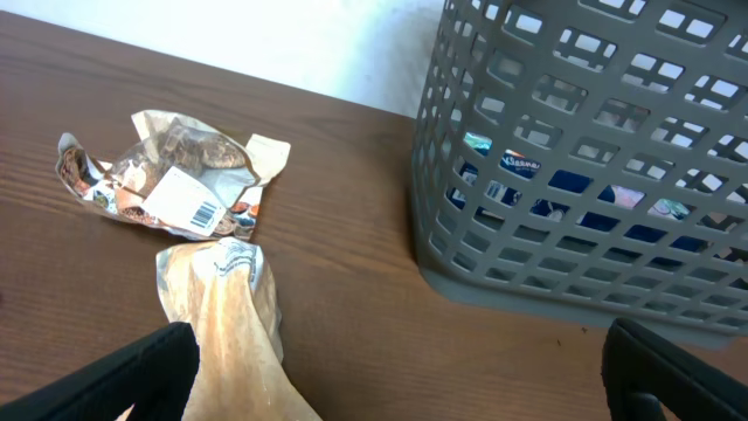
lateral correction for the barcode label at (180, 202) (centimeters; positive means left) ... 14
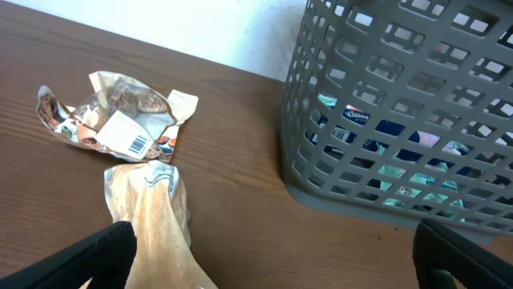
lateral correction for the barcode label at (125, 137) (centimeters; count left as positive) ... 14
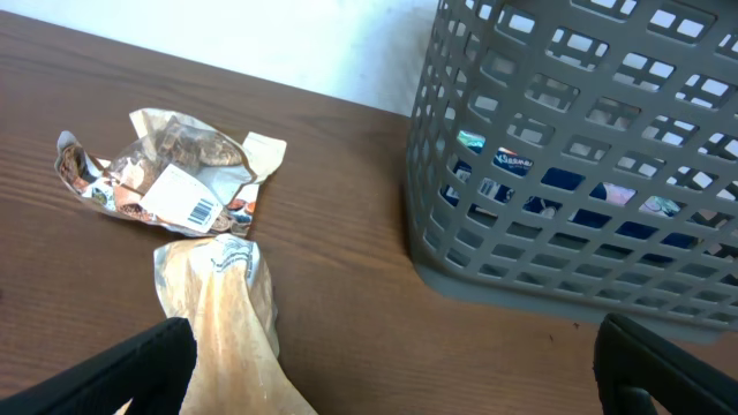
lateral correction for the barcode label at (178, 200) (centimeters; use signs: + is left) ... 14
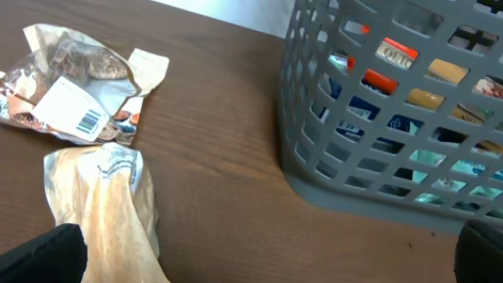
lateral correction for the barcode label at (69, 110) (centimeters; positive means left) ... 14
